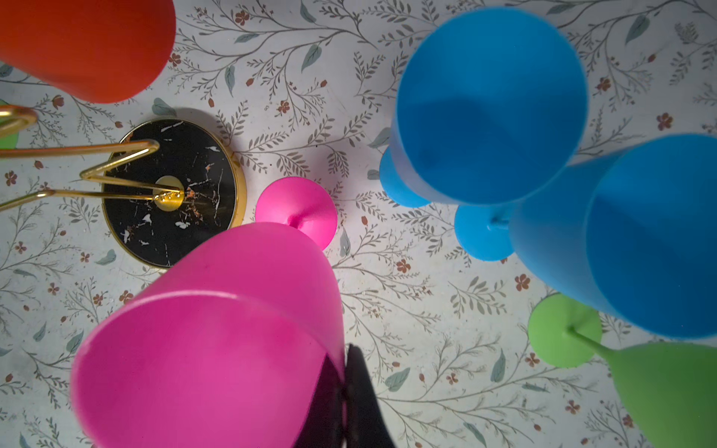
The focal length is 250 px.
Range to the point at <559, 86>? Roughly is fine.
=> 5 inches
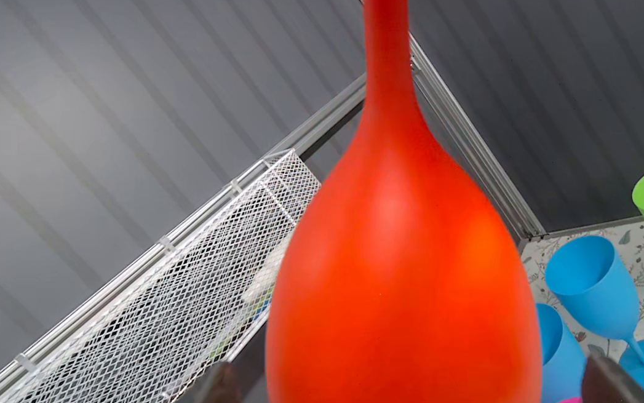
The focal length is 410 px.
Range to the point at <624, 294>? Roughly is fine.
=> 15 inches
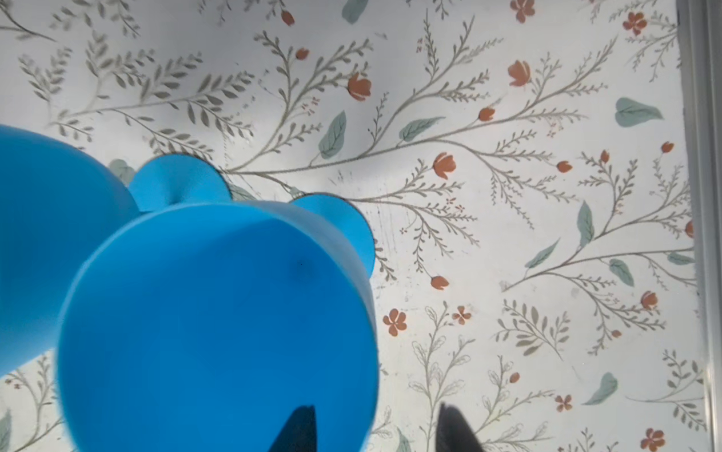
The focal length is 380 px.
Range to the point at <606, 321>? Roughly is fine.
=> 10 inches
